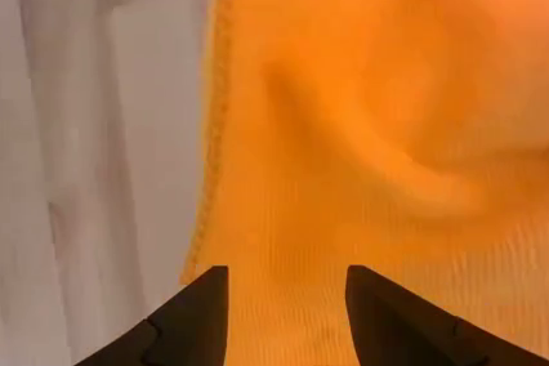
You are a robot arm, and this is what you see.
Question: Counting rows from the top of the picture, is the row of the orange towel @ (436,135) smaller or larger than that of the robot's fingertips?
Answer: The row number is smaller for the orange towel @ (436,135).

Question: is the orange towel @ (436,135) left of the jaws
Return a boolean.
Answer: False

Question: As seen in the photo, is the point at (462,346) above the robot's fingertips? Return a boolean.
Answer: False.

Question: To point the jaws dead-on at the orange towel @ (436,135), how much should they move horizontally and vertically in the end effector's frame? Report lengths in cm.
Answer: Move 4.6 cm to the right and 3.2 cm up.

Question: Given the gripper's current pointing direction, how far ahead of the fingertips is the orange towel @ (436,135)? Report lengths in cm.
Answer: The orange towel @ (436,135) is 3.4 cm ahead.

